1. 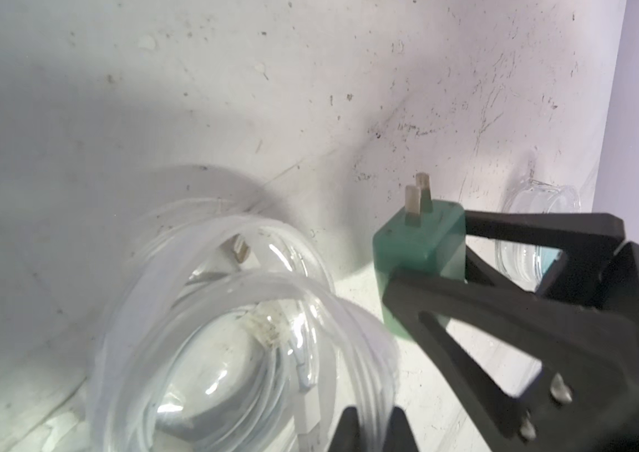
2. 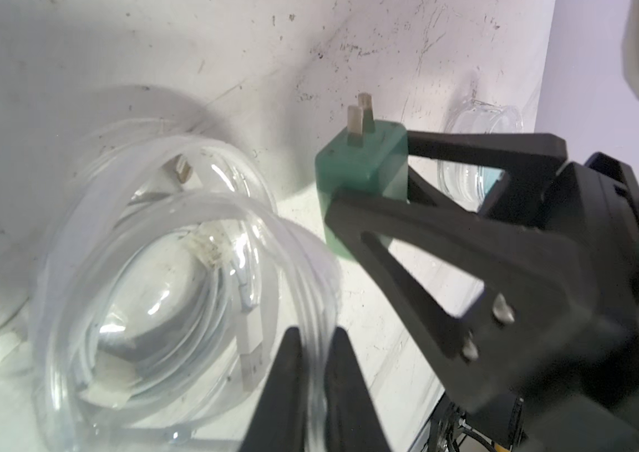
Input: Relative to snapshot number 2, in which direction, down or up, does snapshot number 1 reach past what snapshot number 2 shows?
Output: up
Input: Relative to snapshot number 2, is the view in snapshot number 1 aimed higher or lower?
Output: higher
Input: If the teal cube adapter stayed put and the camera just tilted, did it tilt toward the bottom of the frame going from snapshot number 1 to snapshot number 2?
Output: yes
